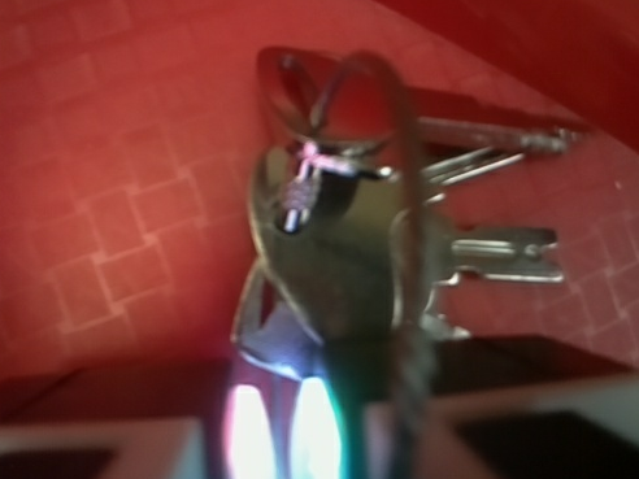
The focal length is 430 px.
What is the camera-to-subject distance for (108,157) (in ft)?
0.20

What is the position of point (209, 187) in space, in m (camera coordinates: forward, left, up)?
(0.064, 0.016, 0.008)

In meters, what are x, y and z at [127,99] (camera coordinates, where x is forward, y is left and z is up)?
(0.062, 0.029, 0.021)

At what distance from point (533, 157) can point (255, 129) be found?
4.8 centimetres

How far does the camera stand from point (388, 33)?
2.83 inches

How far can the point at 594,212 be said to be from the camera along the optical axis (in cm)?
7.9

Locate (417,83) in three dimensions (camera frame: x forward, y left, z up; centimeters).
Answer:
(7.1, -1.6, 2.6)

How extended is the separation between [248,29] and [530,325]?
6.7 cm

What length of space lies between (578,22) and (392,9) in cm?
3.1

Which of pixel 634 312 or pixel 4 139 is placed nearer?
pixel 4 139

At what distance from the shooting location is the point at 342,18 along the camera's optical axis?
0.232ft

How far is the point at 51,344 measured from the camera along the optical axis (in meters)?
0.06

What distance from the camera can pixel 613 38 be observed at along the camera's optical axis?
0.227ft

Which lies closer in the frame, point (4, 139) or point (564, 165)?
point (4, 139)

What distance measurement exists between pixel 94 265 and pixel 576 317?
80mm

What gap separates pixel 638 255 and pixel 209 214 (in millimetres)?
80

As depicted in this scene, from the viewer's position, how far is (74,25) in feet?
0.20

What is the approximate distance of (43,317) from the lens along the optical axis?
0.06 metres

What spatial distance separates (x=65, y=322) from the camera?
0.06m

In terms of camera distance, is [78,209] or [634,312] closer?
[78,209]
